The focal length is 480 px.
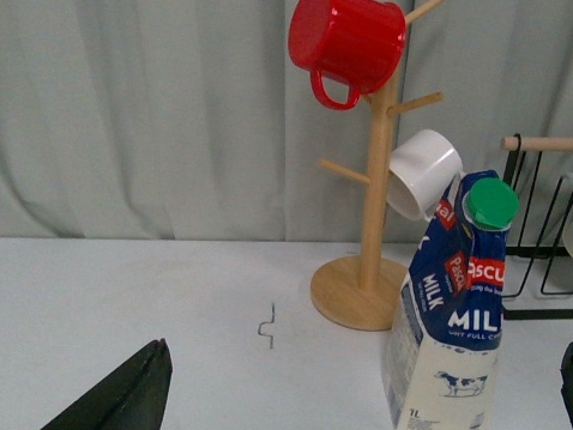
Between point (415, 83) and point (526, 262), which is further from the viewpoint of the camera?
point (526, 262)

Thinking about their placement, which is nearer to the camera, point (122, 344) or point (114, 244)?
point (122, 344)

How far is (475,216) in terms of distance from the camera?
27.1 centimetres

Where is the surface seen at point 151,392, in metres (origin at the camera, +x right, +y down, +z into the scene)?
(-0.025, 0.033, 0.089)

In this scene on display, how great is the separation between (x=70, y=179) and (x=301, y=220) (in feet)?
0.897

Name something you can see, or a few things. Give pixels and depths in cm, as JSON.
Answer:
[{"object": "mug tree", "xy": [377, 188], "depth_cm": 44.8}, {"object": "red mug", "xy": [343, 35], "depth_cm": 34.9}, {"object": "small white mug", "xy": [422, 170], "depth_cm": 44.6}]

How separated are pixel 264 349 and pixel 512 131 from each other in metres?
0.360

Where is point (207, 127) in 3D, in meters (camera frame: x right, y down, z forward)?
(-0.083, -0.093, 0.524)

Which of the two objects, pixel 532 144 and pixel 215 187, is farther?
pixel 215 187

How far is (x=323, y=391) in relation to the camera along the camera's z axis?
1.336 ft

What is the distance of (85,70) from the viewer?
1.619 feet

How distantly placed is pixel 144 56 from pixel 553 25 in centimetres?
40.5

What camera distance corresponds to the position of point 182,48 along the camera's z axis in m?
0.478

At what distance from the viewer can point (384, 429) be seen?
36.9 cm

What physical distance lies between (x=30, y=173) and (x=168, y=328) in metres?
0.258

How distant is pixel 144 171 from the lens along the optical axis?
567mm

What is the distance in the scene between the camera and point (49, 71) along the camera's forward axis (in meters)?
0.495

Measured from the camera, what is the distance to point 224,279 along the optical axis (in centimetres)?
55.9
